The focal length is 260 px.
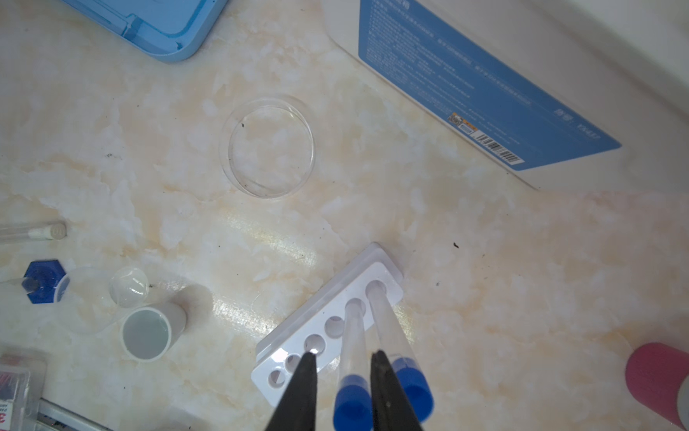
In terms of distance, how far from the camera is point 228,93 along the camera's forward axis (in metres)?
0.265

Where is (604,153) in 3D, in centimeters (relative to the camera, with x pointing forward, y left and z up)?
(16.4, -16.1, 3.6)

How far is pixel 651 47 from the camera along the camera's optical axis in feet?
0.317

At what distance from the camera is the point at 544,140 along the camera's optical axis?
0.615 feet

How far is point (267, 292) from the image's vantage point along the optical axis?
0.263 metres

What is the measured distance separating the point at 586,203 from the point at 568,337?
0.423ft

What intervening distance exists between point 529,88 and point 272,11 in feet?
0.809

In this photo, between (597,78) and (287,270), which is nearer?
(597,78)

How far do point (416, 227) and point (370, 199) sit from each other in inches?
2.11

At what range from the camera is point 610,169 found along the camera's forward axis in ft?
0.568

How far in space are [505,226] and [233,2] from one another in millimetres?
348

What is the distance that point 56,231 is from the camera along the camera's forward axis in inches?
9.93

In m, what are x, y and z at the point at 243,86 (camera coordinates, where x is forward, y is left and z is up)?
(0.265, 0.102, 0.122)

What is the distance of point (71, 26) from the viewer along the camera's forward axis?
0.263 meters

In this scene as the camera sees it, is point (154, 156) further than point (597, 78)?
Yes

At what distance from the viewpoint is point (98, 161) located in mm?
262

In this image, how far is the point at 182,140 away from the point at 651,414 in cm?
54.4

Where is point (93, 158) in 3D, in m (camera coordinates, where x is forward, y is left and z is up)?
(0.262, 0.254, 0.054)

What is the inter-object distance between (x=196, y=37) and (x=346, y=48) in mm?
144

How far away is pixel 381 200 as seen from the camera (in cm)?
26.6

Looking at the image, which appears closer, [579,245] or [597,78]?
[597,78]
